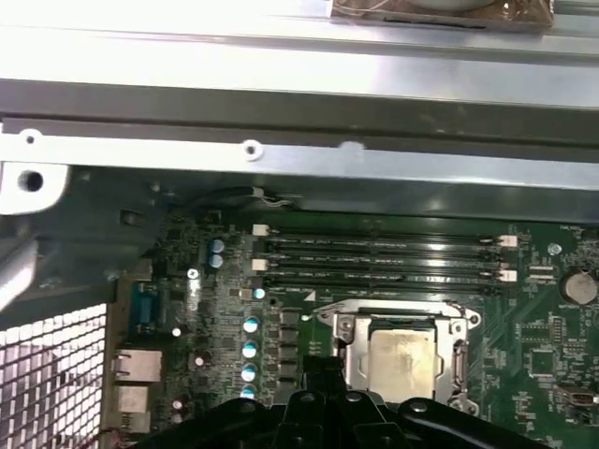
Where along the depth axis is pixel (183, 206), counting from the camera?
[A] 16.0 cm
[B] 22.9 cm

[B]

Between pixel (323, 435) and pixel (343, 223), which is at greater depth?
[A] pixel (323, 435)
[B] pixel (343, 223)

[B]

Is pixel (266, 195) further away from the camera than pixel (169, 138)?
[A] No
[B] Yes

[B]

